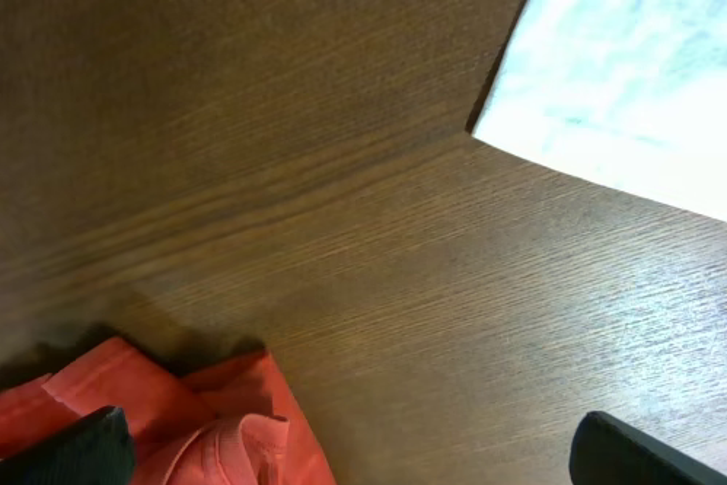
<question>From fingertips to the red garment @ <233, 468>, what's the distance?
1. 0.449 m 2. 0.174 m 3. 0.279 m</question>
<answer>2</answer>
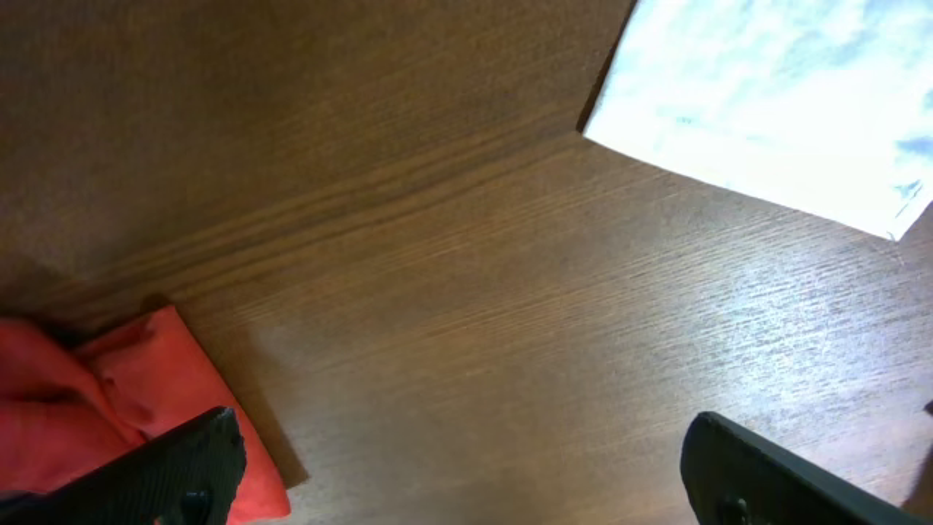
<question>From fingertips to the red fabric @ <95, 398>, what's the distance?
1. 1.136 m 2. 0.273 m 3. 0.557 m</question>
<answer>2</answer>
